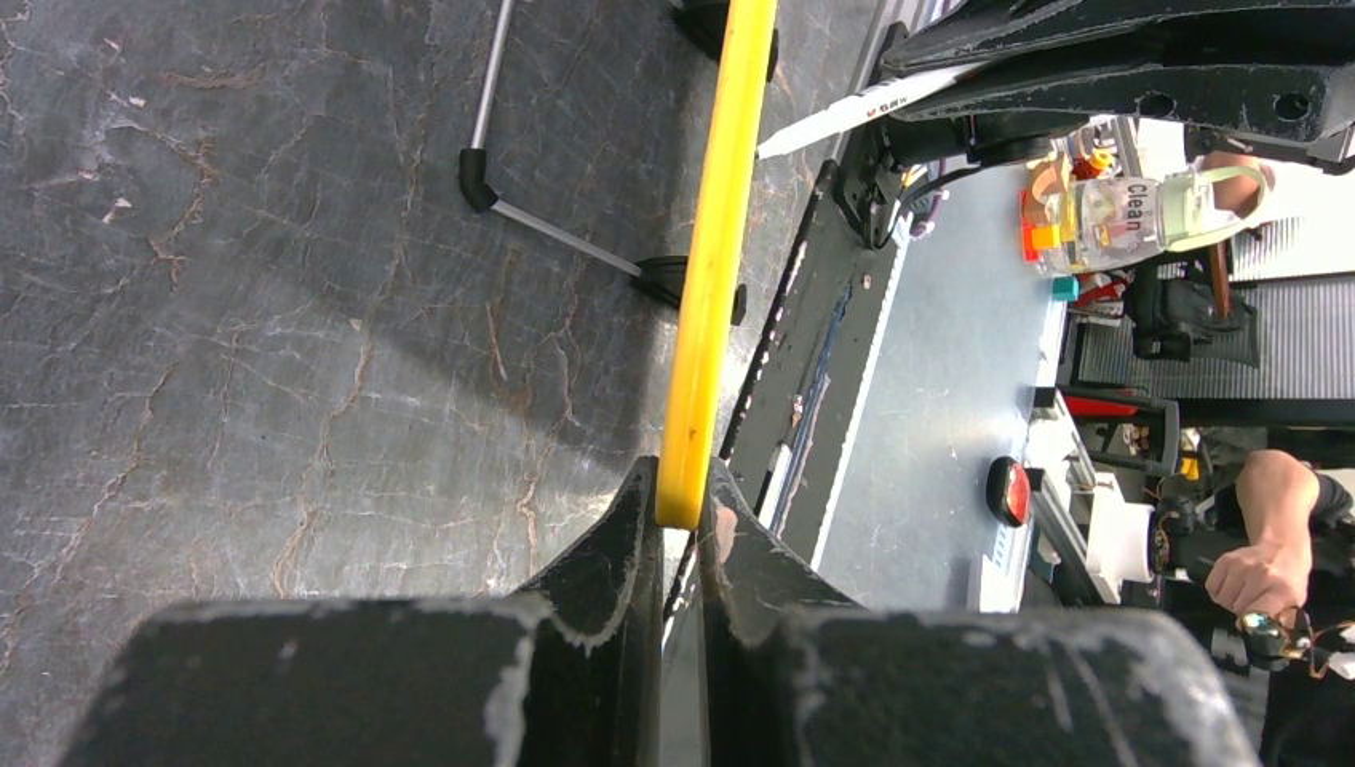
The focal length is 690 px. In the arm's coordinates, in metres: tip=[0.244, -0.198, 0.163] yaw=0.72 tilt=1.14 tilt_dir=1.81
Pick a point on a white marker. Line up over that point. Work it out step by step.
White marker: pixel (890, 95)
Where the gripper would land: (383, 451)
Gap right in the image ≈ 0.103 m
Gap up in the image ≈ 0.120 m
Image right, in the arm's axes = (cos(yaw), sin(yaw)) = (cos(0.72), sin(0.72)) = (0.752, 0.659)
Image up, in the arm's axes = (-sin(yaw), cos(yaw)) = (-0.659, 0.752)
Move = gap right × image right + gap up × image up = 0.103 × (0.752, 0.659) + 0.120 × (-0.659, 0.752) = (-0.002, 0.158) m
Target = tip + move = (0.244, -0.198) + (-0.002, 0.158) = (0.242, -0.040) m
Distance to move = √((-0.002)² + 0.158²) = 0.158 m
Already lined up (within 0.02 m)? 0.158 ≥ 0.02, so no
